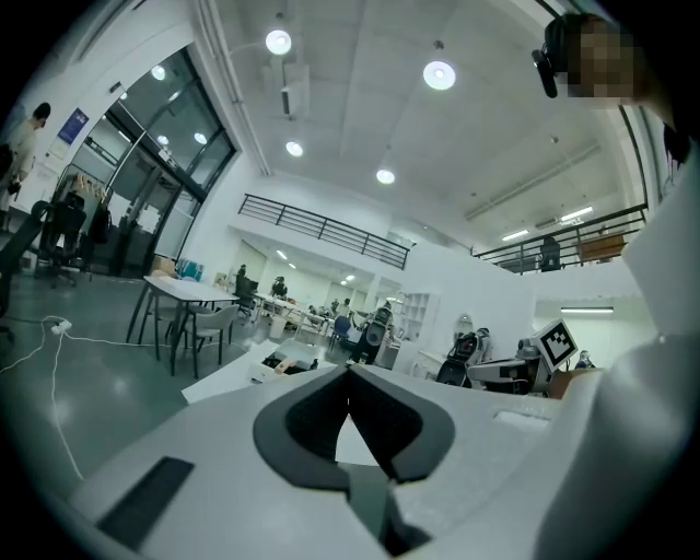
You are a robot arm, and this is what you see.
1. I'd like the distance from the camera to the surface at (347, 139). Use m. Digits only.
4.24
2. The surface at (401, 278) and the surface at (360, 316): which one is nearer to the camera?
surface at (360, 316)
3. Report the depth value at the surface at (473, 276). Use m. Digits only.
2.48
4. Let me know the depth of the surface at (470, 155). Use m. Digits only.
3.41
